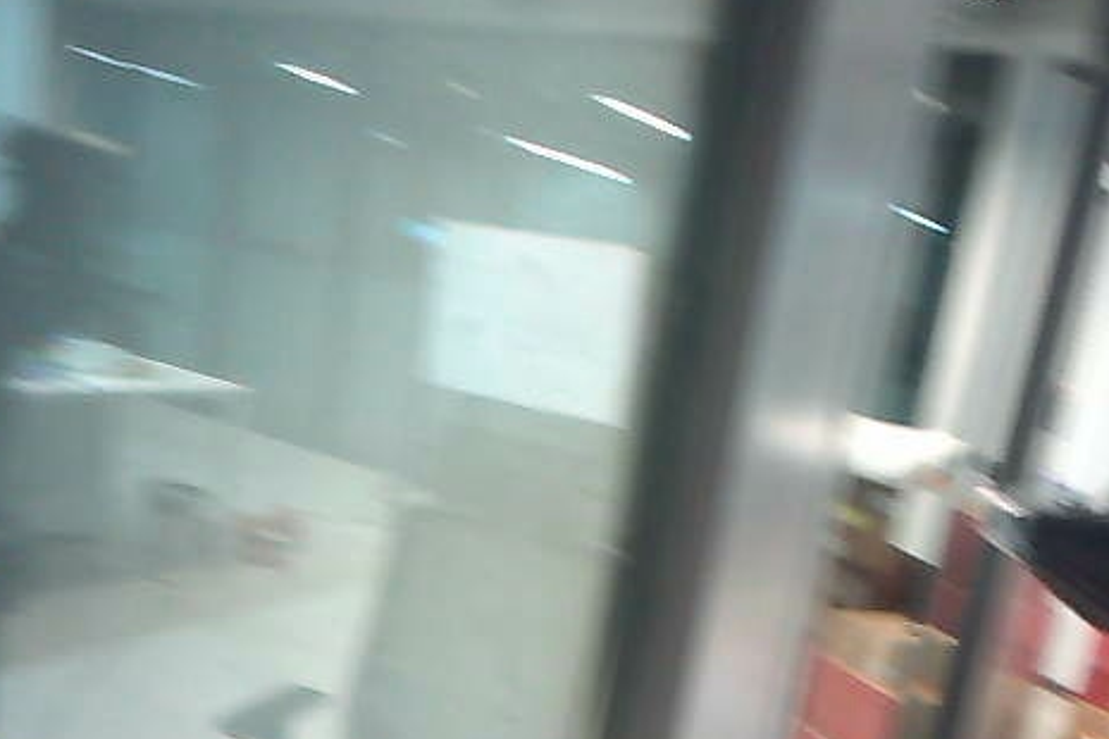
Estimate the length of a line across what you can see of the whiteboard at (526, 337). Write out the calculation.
Actual size ~ 12.0 cm
Opposite edges: (517, 404), (542, 234)
Size in the image = sqrt((542 - 517)**2 + (404 - 234)**2) = 172 px
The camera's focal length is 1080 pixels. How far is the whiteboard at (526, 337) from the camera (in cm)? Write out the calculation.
Distance from the camera = focal length * actual size / size in the image = 1080 * 12.0 / 172 = 75.3 cm
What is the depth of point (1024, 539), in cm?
38.0
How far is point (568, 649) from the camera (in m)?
0.859
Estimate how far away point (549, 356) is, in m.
0.781
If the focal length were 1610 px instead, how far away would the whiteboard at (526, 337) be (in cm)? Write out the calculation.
Distance from the camera = focal length * actual size / size in the image = 1610 * 12.0 / 172 = 112.3 cm
